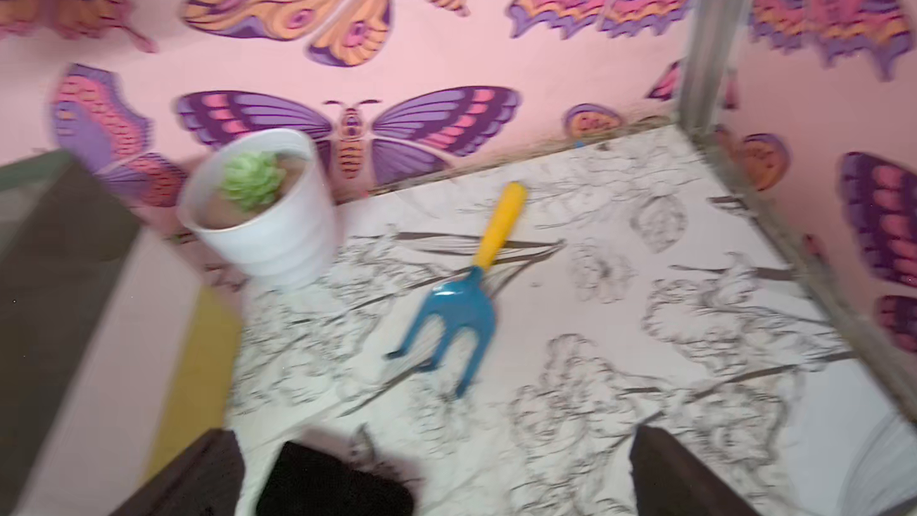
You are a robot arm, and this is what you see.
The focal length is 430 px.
Prompt: Suppose a hand presses on the camera-view right side of the succulent and shoves it sideways; will the succulent go toward the gripper or away from the gripper?
Response: away from the gripper

Prompt: Facing the lens head-on, would the succulent be off to your left or right?
Response: right

